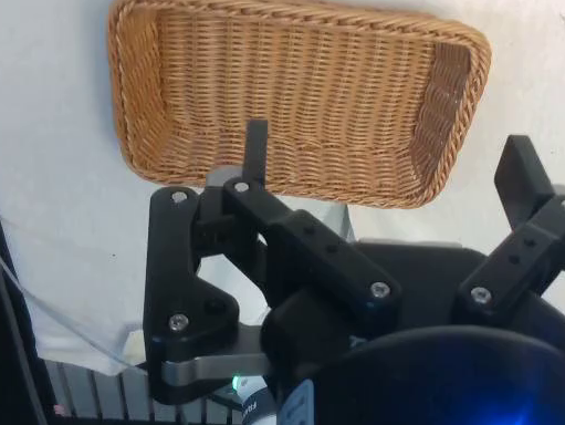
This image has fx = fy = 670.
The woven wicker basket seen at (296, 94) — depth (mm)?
618 millimetres
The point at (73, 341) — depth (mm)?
903 millimetres
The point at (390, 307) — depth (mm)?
131 millimetres
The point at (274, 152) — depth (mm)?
649 millimetres
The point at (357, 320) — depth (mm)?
135 millimetres
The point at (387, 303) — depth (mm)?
131 millimetres
